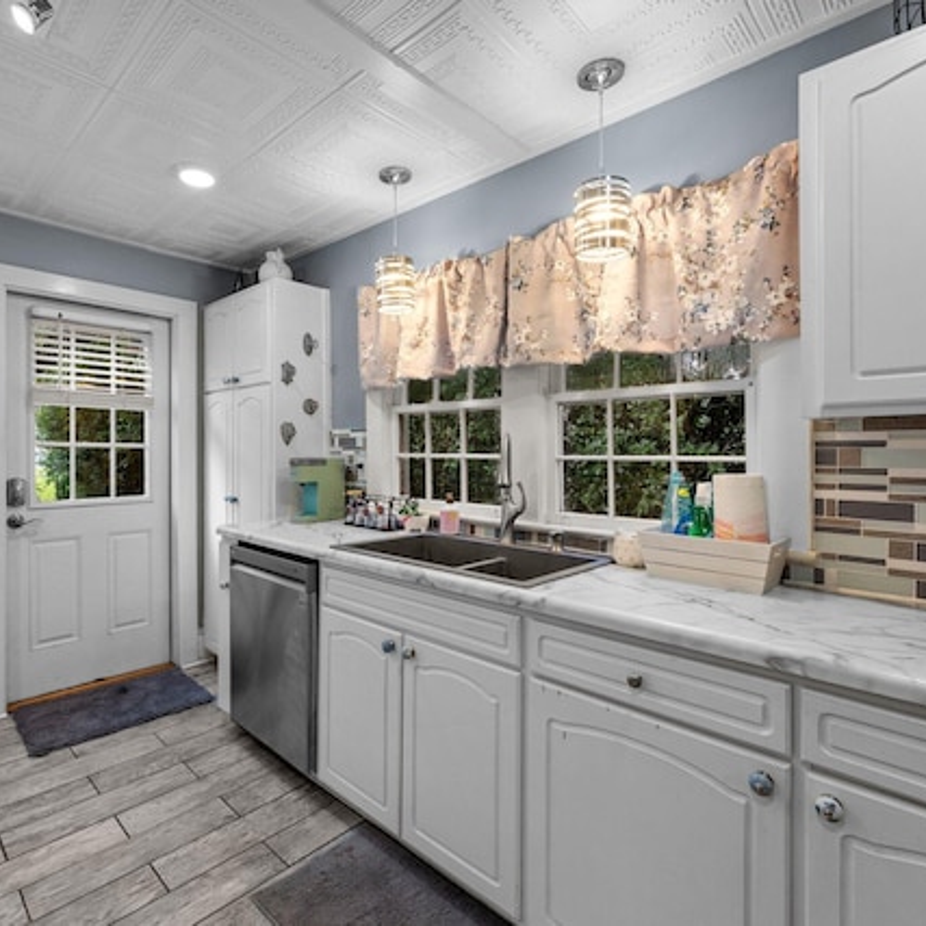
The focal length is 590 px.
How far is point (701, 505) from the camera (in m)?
1.718
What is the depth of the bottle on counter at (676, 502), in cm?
181.9
